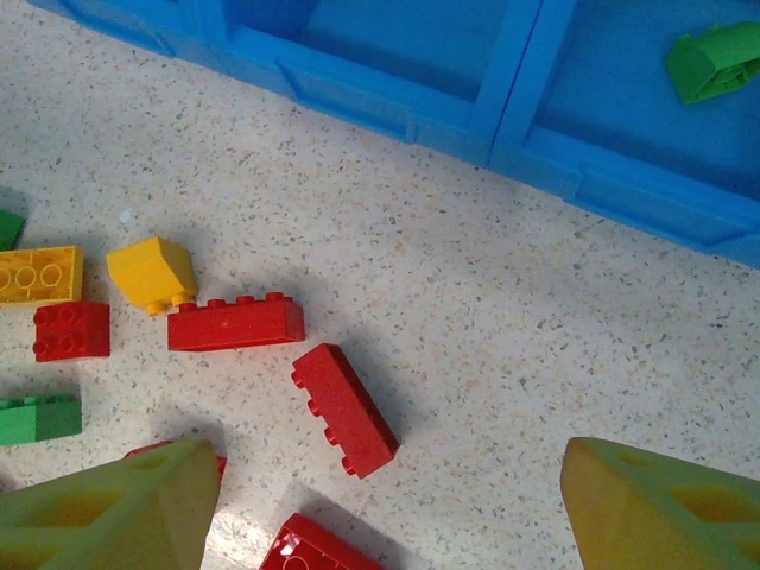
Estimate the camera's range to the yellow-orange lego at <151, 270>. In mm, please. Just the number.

247

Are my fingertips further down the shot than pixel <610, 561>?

nope

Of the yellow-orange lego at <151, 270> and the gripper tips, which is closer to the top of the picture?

the yellow-orange lego at <151, 270>

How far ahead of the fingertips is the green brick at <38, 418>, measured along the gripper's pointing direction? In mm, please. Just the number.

117

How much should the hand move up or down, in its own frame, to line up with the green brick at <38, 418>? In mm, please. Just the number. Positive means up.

-95

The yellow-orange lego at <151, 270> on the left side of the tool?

yep

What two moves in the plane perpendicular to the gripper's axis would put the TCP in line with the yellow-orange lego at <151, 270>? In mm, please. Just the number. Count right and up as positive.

[-125, -28]

